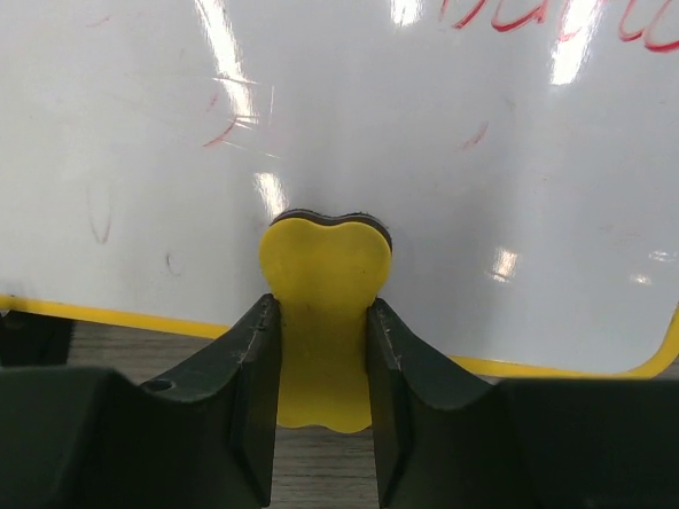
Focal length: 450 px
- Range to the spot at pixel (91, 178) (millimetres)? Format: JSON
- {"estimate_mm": 147}
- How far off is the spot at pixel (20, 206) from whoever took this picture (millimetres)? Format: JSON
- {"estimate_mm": 152}
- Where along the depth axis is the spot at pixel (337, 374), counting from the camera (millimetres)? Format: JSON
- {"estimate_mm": 135}
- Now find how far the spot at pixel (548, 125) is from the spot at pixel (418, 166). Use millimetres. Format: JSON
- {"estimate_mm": 41}
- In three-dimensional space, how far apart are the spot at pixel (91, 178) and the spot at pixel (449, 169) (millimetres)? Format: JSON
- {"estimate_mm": 117}
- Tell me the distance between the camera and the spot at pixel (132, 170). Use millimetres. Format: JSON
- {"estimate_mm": 145}
